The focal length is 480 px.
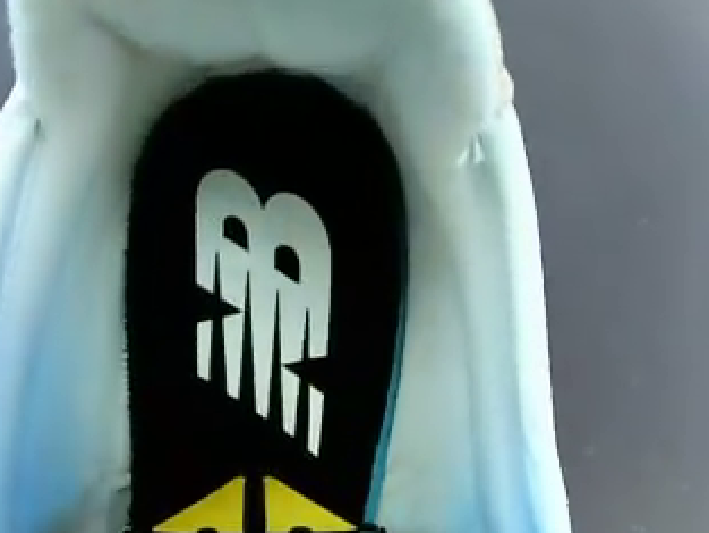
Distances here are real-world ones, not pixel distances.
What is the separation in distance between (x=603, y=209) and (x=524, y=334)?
129 mm

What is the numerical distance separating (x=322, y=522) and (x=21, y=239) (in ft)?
0.235

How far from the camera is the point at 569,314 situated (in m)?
0.156

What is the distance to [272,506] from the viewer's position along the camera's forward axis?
8.7 centimetres

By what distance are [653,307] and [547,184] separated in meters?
0.066

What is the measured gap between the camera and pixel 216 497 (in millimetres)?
85

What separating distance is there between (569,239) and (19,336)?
165 millimetres

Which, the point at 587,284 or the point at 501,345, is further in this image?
the point at 587,284

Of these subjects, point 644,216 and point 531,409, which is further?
point 644,216

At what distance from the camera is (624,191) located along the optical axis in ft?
0.558

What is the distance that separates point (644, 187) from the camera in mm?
173

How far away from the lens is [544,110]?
169mm

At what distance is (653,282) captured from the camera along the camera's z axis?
0.544 feet

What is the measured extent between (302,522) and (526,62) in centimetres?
17.7

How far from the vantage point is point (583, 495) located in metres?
0.146

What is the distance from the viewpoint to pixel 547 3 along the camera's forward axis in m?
0.182

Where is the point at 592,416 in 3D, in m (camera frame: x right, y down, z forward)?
(0.088, 0.050, 0.151)

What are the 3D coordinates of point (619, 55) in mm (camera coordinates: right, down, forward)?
(129, -98, 185)

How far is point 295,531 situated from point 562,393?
0.111 metres

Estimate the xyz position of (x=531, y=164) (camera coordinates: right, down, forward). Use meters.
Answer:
(0.065, -0.037, 0.163)
